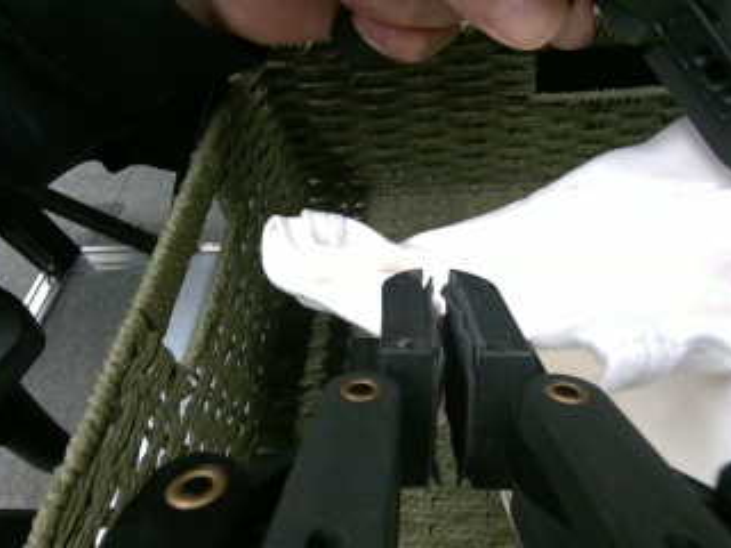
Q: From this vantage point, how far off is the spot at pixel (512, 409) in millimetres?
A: 72
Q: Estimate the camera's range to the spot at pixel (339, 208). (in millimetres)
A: 336
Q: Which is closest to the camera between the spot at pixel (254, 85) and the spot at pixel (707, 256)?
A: spot at pixel (707, 256)
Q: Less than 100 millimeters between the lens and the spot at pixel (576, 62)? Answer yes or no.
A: No.
